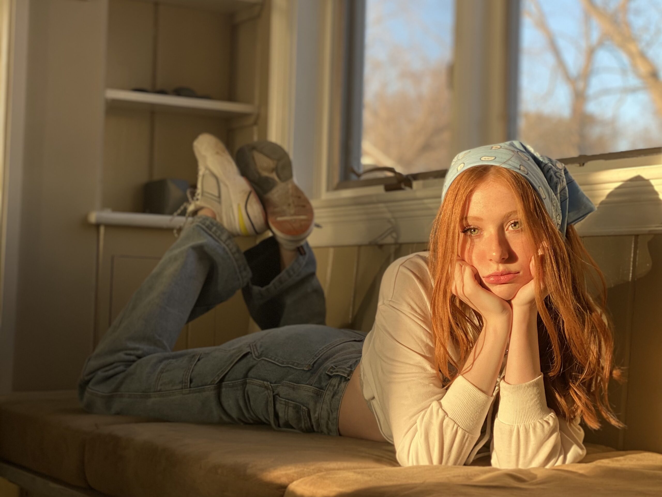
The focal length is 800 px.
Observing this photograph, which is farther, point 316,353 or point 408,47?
point 408,47

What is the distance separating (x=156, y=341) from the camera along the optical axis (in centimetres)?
201

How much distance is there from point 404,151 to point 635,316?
1493 millimetres

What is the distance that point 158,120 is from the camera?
2.93 metres

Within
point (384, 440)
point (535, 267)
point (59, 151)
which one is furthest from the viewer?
point (59, 151)

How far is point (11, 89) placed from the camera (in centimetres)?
245

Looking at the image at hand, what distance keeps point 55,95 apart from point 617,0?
5.52ft

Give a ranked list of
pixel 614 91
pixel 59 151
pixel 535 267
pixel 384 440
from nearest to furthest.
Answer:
pixel 535 267
pixel 384 440
pixel 614 91
pixel 59 151

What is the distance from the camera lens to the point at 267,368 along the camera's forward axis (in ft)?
5.83

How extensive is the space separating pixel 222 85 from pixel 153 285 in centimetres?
122

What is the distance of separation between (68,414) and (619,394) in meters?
1.26

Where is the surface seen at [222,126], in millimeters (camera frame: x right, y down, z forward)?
(-410, -461, 3043)

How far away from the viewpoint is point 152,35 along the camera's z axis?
115 inches

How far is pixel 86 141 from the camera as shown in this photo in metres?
2.59

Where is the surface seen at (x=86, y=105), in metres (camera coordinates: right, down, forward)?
(-0.79, -0.46, 2.59)

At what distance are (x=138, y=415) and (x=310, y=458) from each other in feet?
2.35

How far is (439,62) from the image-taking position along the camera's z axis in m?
2.81

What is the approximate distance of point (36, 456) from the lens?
1.91m

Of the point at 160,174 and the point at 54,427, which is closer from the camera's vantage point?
the point at 54,427

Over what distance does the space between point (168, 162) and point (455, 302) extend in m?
1.78

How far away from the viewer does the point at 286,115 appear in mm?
2771

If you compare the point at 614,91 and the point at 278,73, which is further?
the point at 278,73

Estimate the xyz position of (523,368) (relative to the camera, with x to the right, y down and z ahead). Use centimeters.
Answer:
(32, 20, 132)
